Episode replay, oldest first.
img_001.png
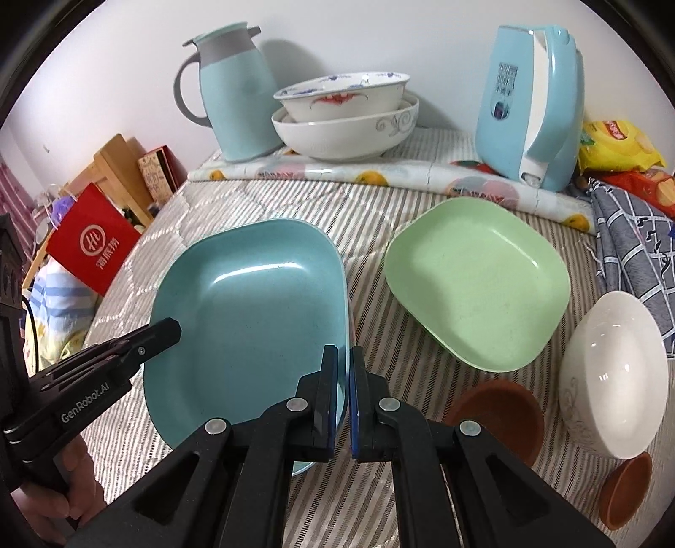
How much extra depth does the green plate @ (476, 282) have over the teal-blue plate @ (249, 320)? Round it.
0.03 m.
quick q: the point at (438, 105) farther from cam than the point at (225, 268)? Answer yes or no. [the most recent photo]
Yes.
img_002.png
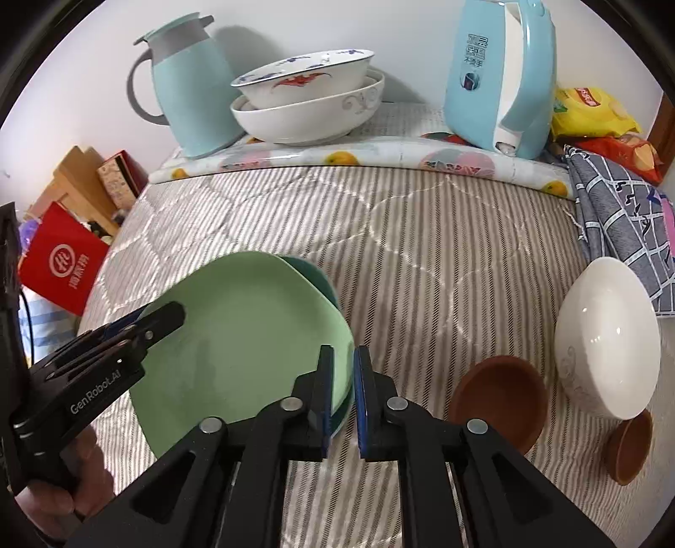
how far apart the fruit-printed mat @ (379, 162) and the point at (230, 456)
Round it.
0.27 m.
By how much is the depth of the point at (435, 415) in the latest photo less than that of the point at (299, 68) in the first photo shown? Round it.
0.16 m.
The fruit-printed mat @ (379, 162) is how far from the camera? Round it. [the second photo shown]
0.25 m.
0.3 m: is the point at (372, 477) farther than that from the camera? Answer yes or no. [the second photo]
No.
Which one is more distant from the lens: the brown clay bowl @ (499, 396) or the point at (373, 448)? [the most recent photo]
The brown clay bowl @ (499, 396).
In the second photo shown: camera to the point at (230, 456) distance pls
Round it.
0.06 m.
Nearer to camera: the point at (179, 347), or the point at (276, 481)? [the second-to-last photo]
The point at (276, 481).
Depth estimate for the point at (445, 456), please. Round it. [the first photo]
0.06 m.
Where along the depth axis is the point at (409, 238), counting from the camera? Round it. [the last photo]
0.21 m.
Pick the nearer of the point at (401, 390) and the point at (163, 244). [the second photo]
The point at (401, 390).
